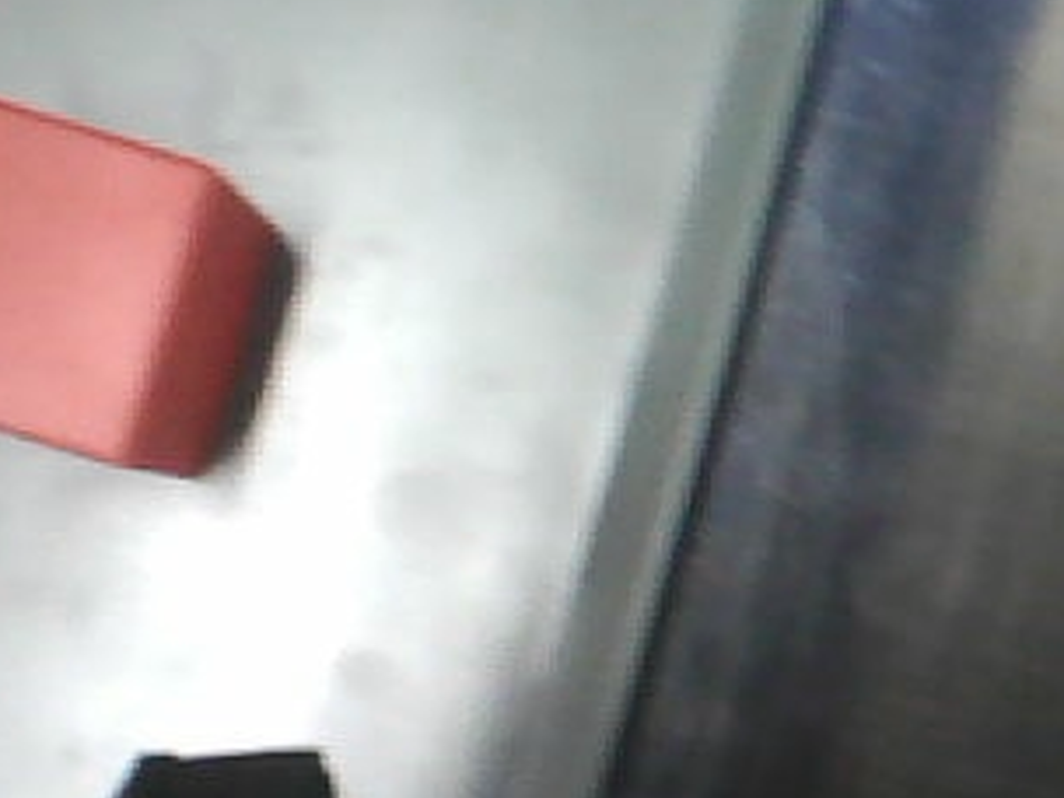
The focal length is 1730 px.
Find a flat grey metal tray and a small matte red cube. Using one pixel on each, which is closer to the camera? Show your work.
Flat grey metal tray: pixel (439, 61), depth ≈ 24.1 cm
Small matte red cube: pixel (33, 278), depth ≈ 19.4 cm
Compare the depths: 19.4 < 24.1
Answer: small matte red cube
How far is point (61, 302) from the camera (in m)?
0.194
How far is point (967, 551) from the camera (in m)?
0.241
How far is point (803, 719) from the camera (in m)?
0.238
